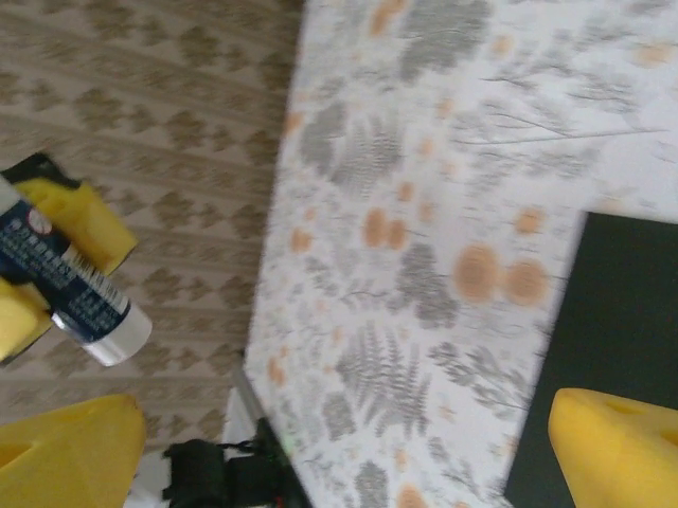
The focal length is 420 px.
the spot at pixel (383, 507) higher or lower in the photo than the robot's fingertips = Lower
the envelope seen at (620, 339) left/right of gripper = Right
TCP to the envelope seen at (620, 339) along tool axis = 9 cm
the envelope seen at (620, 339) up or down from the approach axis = Down
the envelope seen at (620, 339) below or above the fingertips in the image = Above
